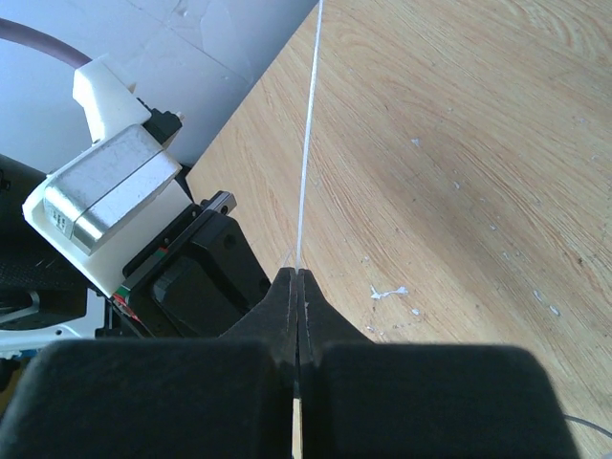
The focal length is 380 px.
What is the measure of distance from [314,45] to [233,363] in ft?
1.838

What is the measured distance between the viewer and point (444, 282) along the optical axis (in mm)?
338

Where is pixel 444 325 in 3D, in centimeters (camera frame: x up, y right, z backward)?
(-8.3, 12.0, -33.1)

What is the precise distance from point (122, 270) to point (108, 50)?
1.708 feet

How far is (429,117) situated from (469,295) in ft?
0.596

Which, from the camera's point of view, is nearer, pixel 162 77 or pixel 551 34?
pixel 551 34

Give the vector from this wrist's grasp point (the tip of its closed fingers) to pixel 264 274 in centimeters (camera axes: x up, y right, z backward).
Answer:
(-0.5, -1.8, -5.4)

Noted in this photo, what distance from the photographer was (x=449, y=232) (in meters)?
0.344

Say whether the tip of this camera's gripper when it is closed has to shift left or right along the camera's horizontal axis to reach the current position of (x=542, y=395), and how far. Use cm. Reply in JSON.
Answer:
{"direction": "right", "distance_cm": 2.5}

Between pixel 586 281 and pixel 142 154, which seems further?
pixel 586 281

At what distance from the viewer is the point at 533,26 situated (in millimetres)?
332

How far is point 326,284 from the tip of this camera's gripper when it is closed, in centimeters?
27.9

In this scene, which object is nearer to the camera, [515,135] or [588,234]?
[588,234]

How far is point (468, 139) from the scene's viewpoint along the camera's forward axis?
351 millimetres

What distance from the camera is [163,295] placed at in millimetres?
161

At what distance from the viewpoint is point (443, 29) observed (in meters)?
0.391

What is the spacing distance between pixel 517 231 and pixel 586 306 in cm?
7.2

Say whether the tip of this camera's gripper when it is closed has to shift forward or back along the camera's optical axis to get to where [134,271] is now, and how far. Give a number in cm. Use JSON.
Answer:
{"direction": "forward", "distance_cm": 2.2}

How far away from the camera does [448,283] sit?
0.336 meters

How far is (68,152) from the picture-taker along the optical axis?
25.22 inches

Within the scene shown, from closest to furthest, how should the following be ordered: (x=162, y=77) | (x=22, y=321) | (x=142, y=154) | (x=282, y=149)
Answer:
(x=142, y=154), (x=22, y=321), (x=282, y=149), (x=162, y=77)

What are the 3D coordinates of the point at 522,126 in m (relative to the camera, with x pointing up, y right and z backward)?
(0.091, 0.185, -0.321)

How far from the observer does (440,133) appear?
1.215 ft

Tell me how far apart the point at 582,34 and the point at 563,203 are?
0.142 meters

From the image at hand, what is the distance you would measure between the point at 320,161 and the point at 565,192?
26.3cm

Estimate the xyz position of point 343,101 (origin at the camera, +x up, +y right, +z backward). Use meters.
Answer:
(0.161, 0.044, -0.464)

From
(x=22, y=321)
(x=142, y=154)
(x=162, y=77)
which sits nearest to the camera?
(x=142, y=154)
